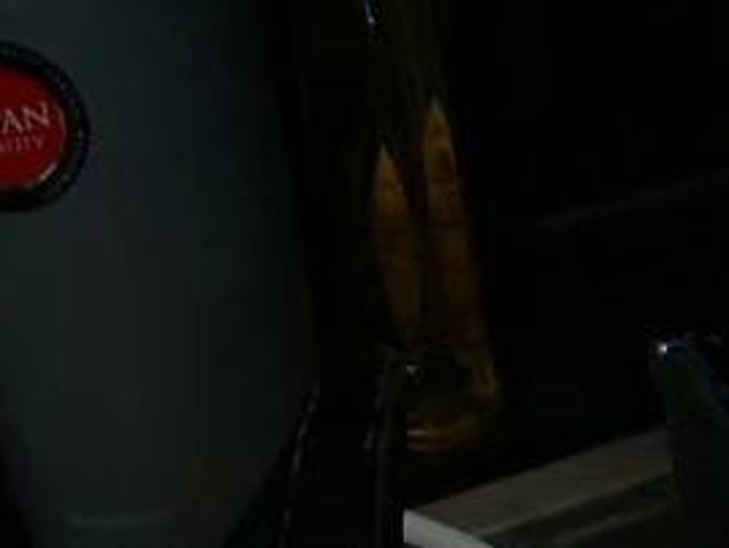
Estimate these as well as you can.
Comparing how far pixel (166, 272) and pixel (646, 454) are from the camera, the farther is pixel (646, 454).
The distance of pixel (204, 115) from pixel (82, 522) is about 133 mm.
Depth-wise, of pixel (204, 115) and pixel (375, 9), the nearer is pixel (204, 115).
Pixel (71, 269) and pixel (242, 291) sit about 52 mm from each other.
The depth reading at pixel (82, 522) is 353 mm.
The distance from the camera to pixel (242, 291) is 347 mm.
